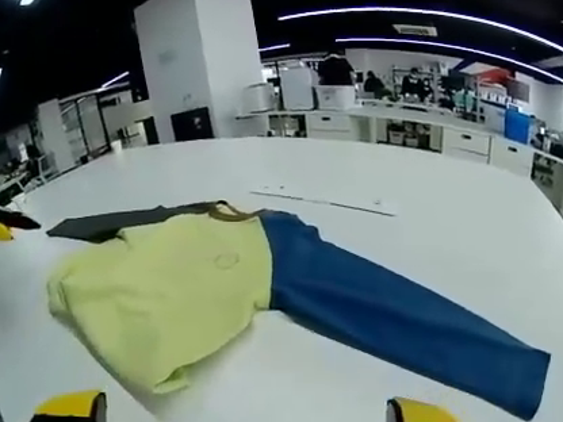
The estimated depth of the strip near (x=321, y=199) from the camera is 20.5 in.
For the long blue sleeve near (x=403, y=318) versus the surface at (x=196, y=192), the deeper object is the surface at (x=196, y=192).
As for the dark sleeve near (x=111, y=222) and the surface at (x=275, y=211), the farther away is the dark sleeve near (x=111, y=222).
